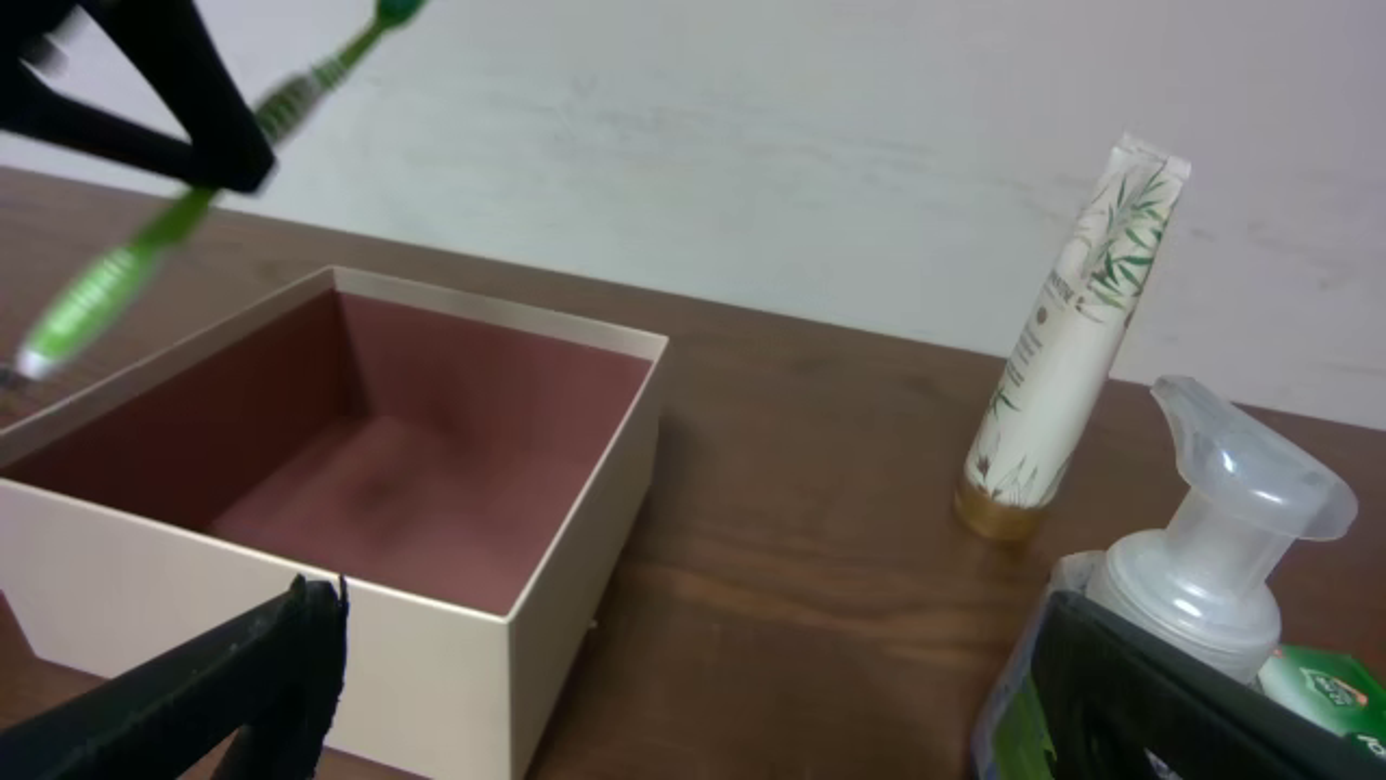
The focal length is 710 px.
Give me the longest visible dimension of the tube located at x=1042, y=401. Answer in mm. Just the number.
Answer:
204
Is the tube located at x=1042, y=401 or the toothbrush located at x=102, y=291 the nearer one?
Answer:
toothbrush
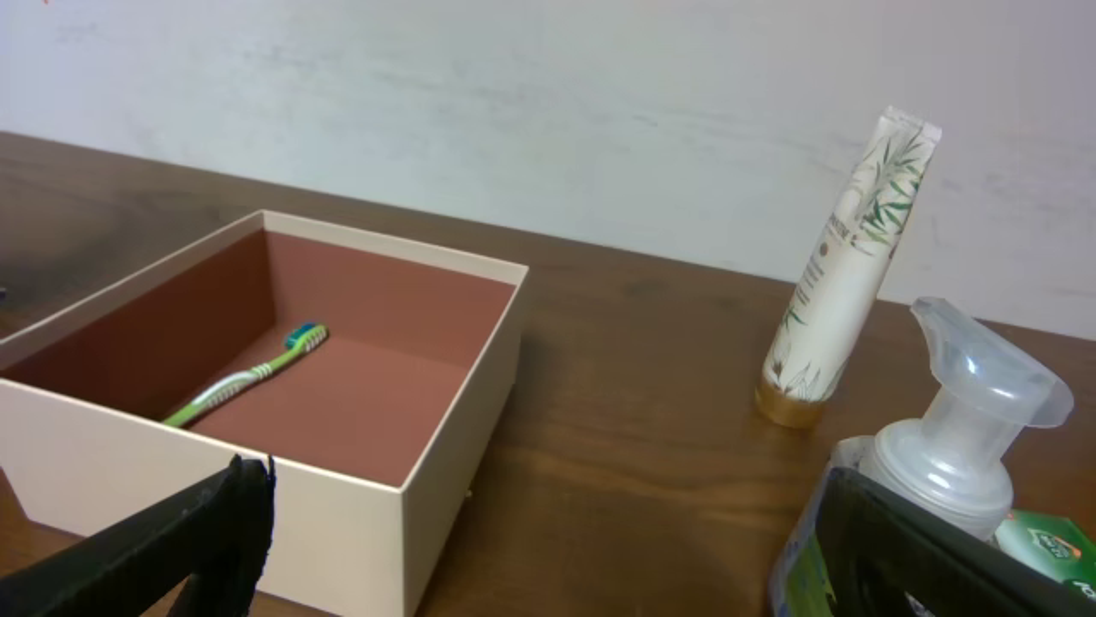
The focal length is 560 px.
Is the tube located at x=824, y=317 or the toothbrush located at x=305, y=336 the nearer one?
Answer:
tube
